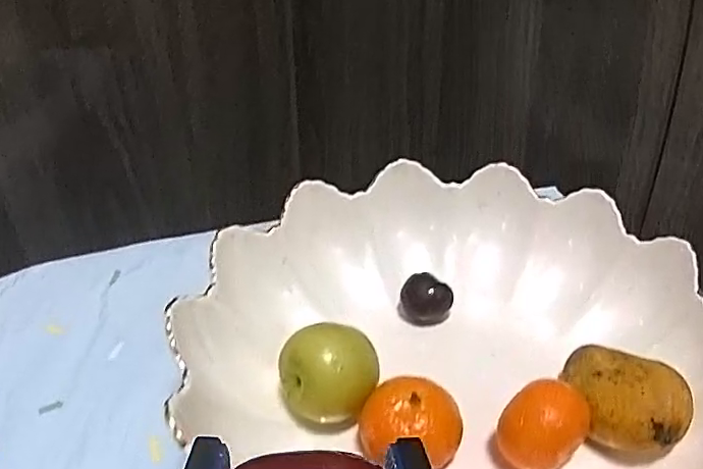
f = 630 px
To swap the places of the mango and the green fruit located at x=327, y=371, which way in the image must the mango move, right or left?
left
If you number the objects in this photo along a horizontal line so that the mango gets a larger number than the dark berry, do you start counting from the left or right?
left
